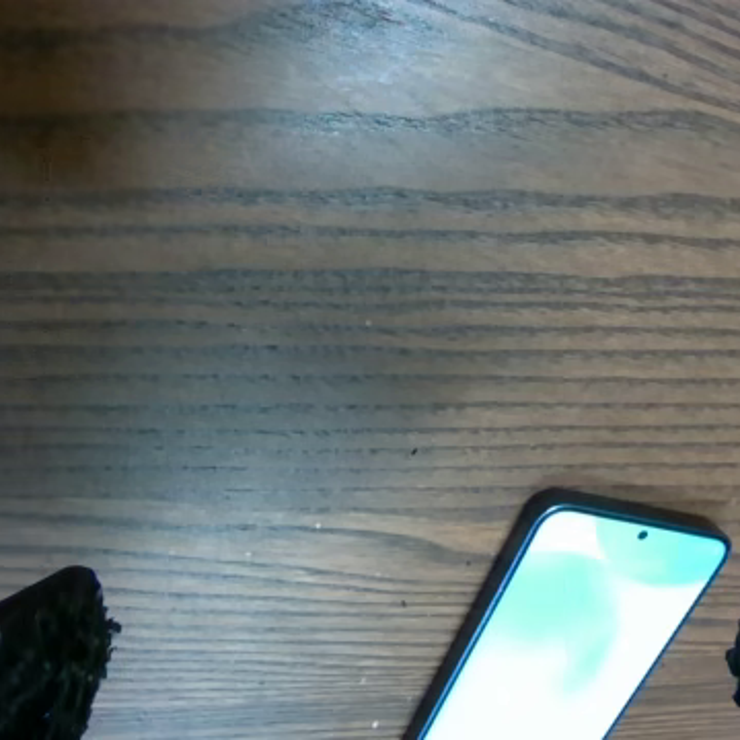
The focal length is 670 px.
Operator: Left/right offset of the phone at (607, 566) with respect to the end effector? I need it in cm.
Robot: 5.4 centimetres right.
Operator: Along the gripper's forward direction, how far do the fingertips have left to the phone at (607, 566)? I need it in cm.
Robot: That'd be 8.6 centimetres.
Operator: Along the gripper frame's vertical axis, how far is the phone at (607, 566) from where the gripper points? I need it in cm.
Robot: You'd move 7.1 centimetres down.
